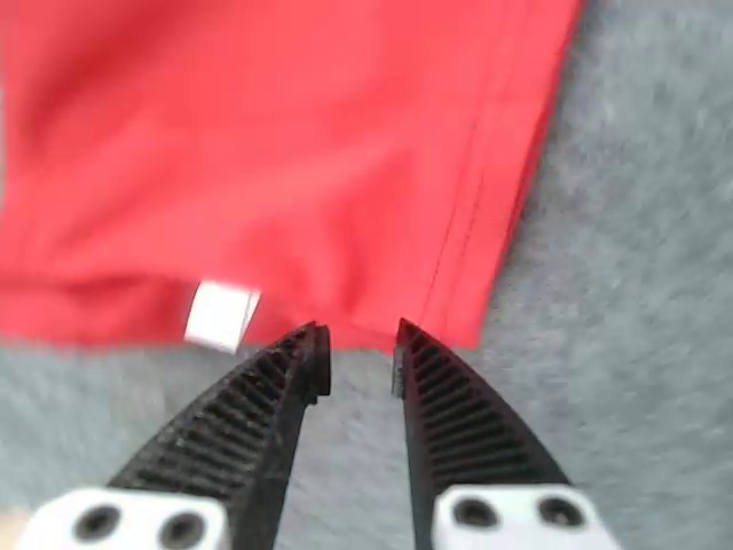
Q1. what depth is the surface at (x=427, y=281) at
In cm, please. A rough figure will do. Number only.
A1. 19

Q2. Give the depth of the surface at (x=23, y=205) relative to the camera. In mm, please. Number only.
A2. 188

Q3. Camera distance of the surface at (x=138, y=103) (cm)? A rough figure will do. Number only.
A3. 17

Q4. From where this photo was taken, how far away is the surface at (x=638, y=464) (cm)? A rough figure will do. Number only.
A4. 21

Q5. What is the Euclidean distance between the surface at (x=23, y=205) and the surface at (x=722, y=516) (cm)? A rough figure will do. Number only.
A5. 30

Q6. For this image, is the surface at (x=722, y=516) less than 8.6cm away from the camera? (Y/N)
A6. N.

